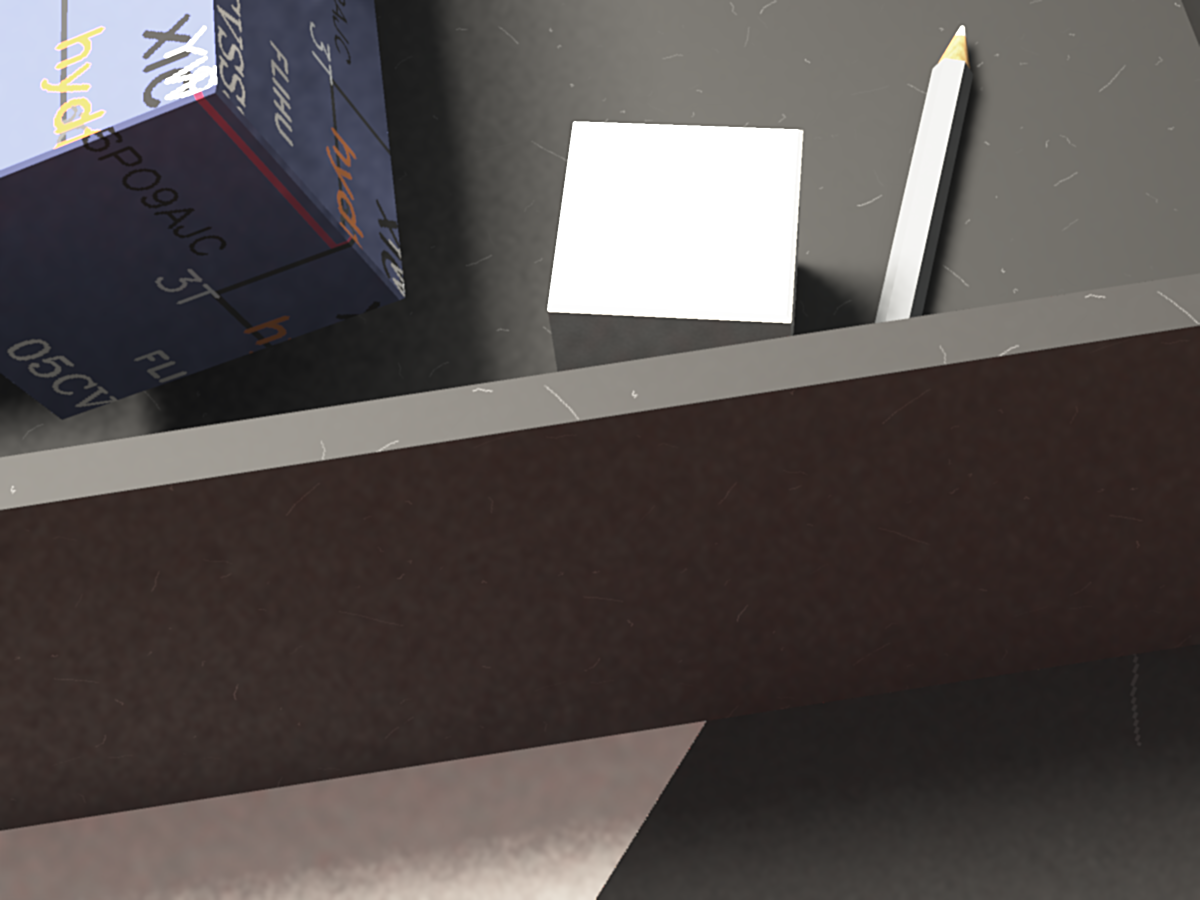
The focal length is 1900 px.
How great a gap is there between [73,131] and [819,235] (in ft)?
0.576

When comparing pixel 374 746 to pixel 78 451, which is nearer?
pixel 78 451

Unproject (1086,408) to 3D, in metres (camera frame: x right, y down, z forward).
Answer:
(0.074, -0.006, 0.287)

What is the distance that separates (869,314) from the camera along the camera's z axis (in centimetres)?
41.5

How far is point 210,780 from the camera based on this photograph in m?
0.365

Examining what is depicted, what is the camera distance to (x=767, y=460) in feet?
0.943

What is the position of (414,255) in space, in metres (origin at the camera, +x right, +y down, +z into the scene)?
(-0.042, -0.044, 0.432)

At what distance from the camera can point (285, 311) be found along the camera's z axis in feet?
1.192

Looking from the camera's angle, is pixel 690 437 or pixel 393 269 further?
pixel 393 269

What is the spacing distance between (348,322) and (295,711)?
4.36 inches

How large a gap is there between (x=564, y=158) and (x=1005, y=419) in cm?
18.2

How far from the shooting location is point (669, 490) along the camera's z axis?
291 mm

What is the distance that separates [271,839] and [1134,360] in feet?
0.623

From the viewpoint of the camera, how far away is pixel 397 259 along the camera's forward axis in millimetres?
369

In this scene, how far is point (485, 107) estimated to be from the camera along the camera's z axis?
45.2 centimetres

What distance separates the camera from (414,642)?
0.325m

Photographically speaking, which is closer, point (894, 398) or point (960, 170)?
point (894, 398)
